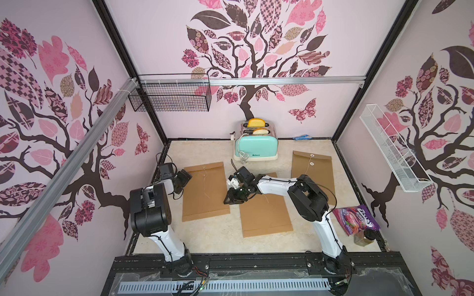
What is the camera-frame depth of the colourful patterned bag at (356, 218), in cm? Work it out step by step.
Opposite edges: (341, 222), (372, 215)
Physical span ≈ 15.9 cm
Span in pixels = √((372 - 341)² + (222 - 215)²) = 32 px
Focal length ≈ 180 px
Depth = focal length × physical span / span in pixels = 180 × 15.9 / 32 = 89.4 cm
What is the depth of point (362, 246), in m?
0.795
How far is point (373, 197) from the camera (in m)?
0.940
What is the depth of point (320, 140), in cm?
125.8
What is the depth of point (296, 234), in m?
0.840
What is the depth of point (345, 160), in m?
1.174
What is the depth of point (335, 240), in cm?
61.9
